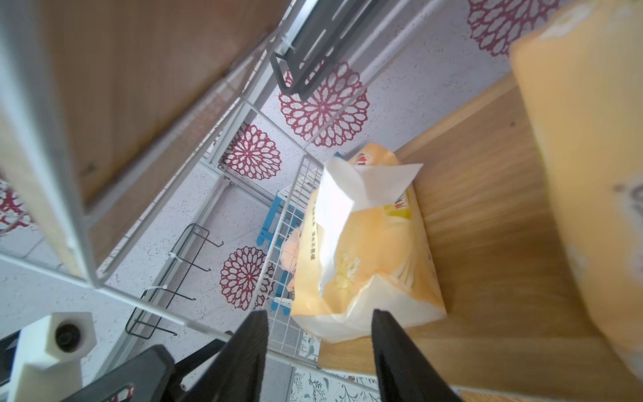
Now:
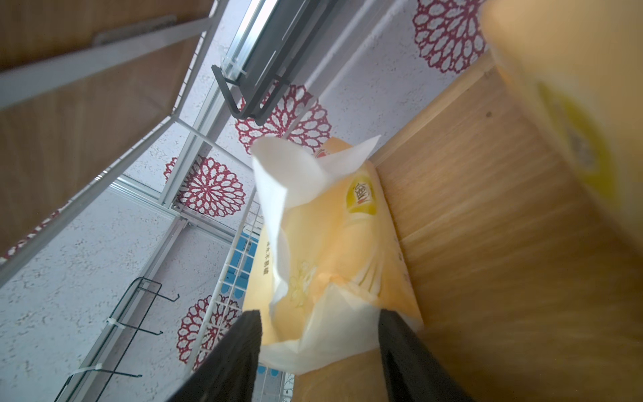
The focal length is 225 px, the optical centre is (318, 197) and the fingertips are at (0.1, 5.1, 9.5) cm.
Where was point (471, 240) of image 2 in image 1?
[475, 225]
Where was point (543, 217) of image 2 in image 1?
[531, 215]
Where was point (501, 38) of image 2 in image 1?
[521, 82]
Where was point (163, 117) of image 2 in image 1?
[235, 98]
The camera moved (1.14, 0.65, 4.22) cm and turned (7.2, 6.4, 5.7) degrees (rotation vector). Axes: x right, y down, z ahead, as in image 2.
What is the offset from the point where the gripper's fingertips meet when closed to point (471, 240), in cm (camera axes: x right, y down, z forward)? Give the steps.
Same point in image 1: (475, 225)
Lens distortion: small
Without the rotation = (475, 225) rotated by (-7.2, -6.4, -5.7) degrees = (446, 237)
Disparity in x = 446 - 471 = -25 px
Pixels from centre = 446 - 318 = 128 px
Depth = (focal length × move right - pixels from centre × move ahead) / disparity = (225 × 1.14 - 128 × 4.22) / (-25) = (256.5 - 540.16) / (-25) = -283.66 / (-25) = 11.3 cm
Right of the camera ≈ 7.6 cm
Down from the camera ≈ 2.0 cm
From the fingertips = (right, down, depth) - fingertips = (7.6, 2.0, 11.3) - (0.1, 5.1, 9.5) = (7.5, -3.1, 1.8) cm
Between the fingers? no
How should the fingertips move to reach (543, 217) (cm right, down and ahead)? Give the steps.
Same point in image 1: (531, 215)
Lens distortion: small
Without the rotation = (531, 215) rotated by (-7.2, -6.4, -5.7) degrees = (492, 222)
Disparity in x = 492 - 543 = -51 px
Pixels from centre = 492 - 318 = 174 px
Depth = (focal length × move right - pixels from centre × move ahead) / disparity = (225 × 1.14 - 174 × 4.22) / (-51) = (256.5 - 734.28) / (-51) = -477.78 / (-51) = 9.4 cm
Right of the camera = (x - centre x) × depth / focal length = (543 - 318) × 9.4 / 225 = 9.4 cm
Down from the camera = (y - centre y) × depth / focal length = (217 - 197) × 9.4 / 225 = 0.8 cm
From the fingertips = (right, down, depth) - fingertips = (9.4, 0.8, 9.4) - (0.1, 5.1, 9.5) = (9.3, -4.3, -0.1) cm
Between the fingers? no
